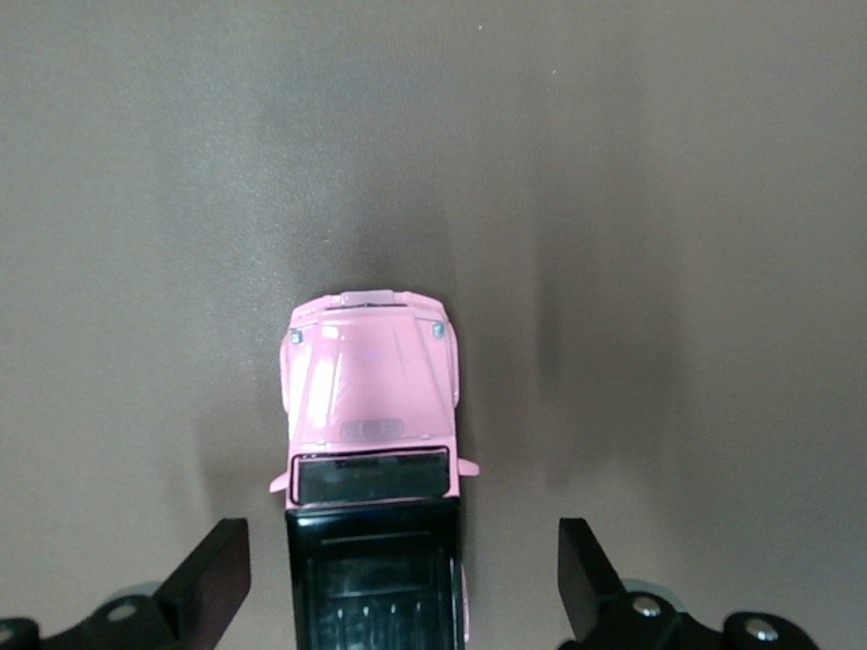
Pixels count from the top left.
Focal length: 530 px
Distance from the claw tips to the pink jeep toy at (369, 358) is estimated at 2.4 inches.
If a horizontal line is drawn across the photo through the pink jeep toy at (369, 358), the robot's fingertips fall below it.
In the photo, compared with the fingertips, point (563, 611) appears lower.
